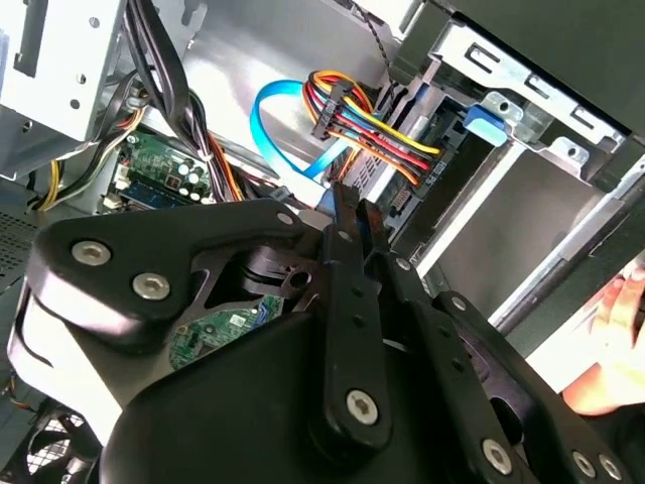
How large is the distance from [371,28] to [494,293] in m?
0.187

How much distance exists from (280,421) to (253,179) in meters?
0.271

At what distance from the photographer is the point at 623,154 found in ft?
0.491

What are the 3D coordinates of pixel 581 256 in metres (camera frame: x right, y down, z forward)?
(0.109, 0.007, 0.167)

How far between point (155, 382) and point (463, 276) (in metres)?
0.235

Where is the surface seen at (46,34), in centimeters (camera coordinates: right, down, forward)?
(-9.4, -7.0, 13.5)

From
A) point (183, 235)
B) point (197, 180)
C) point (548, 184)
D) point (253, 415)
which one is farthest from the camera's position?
point (197, 180)

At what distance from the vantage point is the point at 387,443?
6.1 centimetres

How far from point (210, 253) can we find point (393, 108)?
160 mm

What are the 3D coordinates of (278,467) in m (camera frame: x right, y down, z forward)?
(-0.006, 0.033, 0.058)

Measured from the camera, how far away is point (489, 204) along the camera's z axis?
0.886ft

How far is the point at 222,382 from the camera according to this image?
66 millimetres

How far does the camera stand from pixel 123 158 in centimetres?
30.0

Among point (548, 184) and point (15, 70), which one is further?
point (548, 184)

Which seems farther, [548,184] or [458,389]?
[548,184]

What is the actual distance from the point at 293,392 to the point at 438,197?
0.420 ft

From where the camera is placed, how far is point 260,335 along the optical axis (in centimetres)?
8.0

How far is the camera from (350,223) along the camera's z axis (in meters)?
0.130

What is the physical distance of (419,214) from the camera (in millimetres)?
180

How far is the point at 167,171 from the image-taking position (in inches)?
12.22

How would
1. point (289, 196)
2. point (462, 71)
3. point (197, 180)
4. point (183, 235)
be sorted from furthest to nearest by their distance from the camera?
point (197, 180), point (289, 196), point (462, 71), point (183, 235)

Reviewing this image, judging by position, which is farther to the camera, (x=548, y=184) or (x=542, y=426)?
(x=548, y=184)
